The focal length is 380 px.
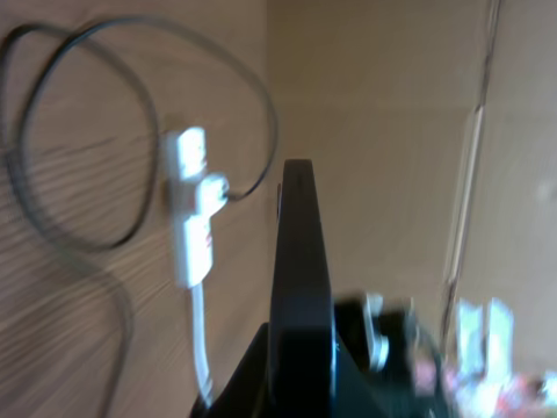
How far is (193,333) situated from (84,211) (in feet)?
0.981

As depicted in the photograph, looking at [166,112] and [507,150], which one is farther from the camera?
[507,150]

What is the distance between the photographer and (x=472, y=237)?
794 mm

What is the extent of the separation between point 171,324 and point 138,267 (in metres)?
0.122

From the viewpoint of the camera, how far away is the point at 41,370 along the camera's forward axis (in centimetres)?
32.1

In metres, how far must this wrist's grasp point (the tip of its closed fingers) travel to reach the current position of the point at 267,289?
0.879

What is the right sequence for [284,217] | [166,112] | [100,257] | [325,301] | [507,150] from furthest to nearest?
[507,150]
[166,112]
[100,257]
[284,217]
[325,301]

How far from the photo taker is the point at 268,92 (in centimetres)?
83.9

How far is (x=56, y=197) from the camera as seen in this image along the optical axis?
322 mm

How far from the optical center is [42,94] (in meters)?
0.302

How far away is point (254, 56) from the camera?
74.1 cm

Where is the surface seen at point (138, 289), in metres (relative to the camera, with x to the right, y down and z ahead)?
(-0.158, 0.092, 0.440)

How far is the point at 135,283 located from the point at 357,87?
58.5 cm

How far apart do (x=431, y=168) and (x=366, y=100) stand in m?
0.200

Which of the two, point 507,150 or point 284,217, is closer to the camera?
point 284,217

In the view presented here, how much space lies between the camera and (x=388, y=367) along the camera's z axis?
0.211m

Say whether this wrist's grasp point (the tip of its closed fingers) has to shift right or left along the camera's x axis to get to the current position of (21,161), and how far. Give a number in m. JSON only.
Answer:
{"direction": "left", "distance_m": 0.195}

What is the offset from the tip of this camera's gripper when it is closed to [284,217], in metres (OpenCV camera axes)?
(-0.004, -0.032, -0.002)

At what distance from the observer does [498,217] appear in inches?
30.24

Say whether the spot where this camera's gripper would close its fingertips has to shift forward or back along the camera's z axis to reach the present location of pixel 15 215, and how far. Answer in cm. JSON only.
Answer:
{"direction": "forward", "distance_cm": 19.4}

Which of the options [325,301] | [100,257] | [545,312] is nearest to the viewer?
[325,301]

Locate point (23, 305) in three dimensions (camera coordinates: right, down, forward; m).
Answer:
(-0.195, 0.074, 0.301)

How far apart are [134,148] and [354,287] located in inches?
25.41

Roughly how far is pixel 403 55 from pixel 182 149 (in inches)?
20.33

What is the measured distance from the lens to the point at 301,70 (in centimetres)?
80.8

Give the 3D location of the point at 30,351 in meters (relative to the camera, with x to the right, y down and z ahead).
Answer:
(-0.195, 0.113, 0.310)

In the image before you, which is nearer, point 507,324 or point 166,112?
point 166,112
